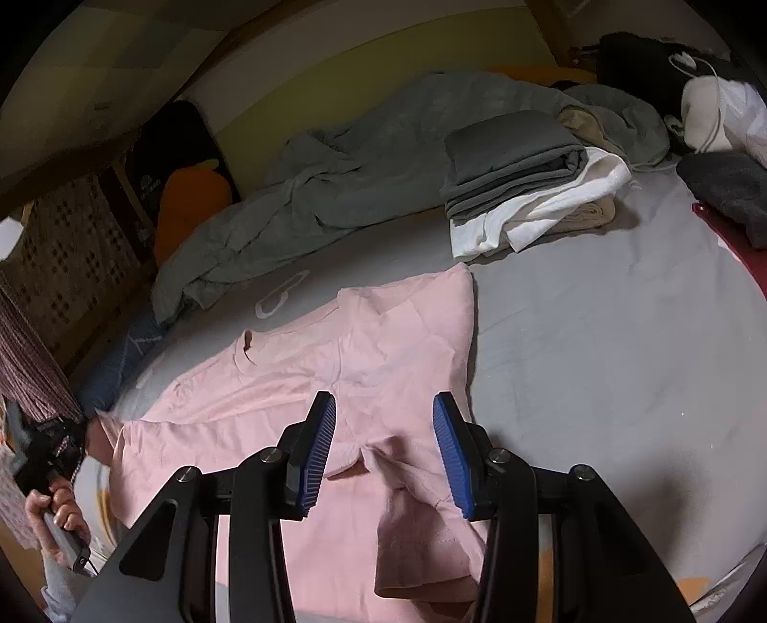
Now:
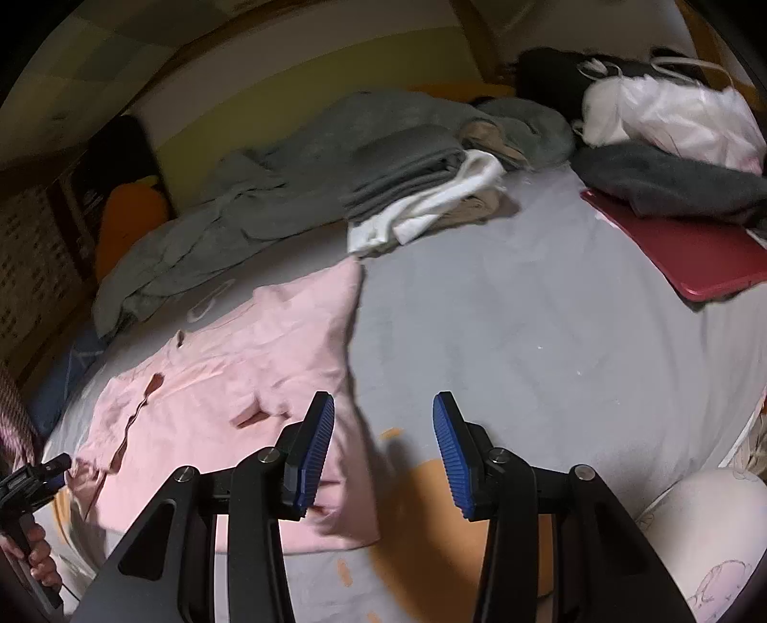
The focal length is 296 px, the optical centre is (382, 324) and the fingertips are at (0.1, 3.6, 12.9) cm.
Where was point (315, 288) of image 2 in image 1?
[418, 301]
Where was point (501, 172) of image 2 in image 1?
[629, 178]
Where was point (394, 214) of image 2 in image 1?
[507, 215]
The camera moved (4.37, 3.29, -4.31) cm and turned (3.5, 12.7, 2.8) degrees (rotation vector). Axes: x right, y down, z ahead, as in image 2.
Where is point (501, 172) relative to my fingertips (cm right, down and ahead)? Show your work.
In image 1: (629, 178)
Lens distortion: too large to triangulate
Estimated depth ≈ 26.1 cm
Right of the camera ≈ 12.4 cm
Down from the camera ≈ -15.8 cm
Offset = (right, down, depth) - fingertips = (12.4, -15.8, 26.1) - (0.1, 3.6, 12.9) = (12.3, -19.4, 13.2) cm
Would the fingertips close on that exact spot? no
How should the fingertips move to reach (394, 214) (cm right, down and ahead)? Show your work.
In image 1: (507, 215)
Lens distortion: too large to triangulate
Estimated depth ≈ 32.1 cm
Right of the camera ≈ 1.3 cm
Down from the camera ≈ -12.5 cm
Offset = (right, down, depth) - fingertips = (1.3, -12.5, 32.1) - (0.1, 3.6, 12.9) = (1.2, -16.1, 19.2) cm
Would the fingertips close on that exact spot? no
